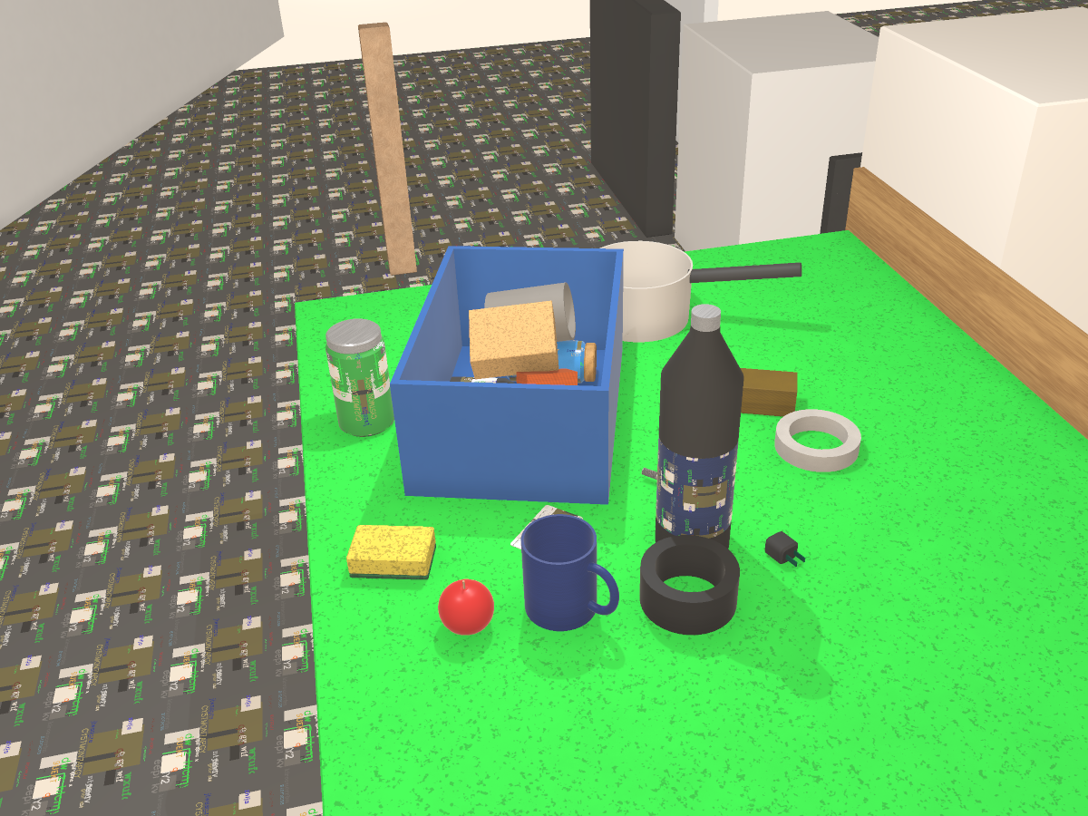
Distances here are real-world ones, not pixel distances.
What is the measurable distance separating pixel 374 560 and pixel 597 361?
1.769 ft

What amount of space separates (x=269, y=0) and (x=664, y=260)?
4717 mm

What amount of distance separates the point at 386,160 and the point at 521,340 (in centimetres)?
194.7

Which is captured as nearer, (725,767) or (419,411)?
(725,767)

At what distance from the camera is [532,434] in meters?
1.256

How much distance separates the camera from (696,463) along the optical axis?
1.125 meters

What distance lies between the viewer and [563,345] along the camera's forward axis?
1505 millimetres

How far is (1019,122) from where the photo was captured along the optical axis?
1.802 meters

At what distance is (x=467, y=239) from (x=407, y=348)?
90.42 inches

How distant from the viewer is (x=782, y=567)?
120.1cm

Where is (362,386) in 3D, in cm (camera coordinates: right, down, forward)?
(-24.3, -2.8, 139.1)

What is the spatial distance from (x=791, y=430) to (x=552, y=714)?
56.4 cm

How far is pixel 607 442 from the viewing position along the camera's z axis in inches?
49.24

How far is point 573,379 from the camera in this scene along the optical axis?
4.450ft

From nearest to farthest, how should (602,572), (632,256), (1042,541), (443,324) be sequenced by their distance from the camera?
(602,572), (1042,541), (443,324), (632,256)

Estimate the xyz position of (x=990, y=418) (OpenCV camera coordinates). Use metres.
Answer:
(0.613, 0.014, 1.431)

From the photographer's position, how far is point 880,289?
68.88 inches

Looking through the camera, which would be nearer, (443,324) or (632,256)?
(443,324)

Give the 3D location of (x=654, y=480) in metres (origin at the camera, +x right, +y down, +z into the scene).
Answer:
(0.142, 0.093, 1.342)

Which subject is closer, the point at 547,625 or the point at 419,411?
the point at 547,625

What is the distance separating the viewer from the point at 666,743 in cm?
100.3

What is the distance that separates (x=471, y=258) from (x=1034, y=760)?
97.5cm

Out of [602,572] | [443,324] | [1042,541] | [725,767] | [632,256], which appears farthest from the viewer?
[632,256]
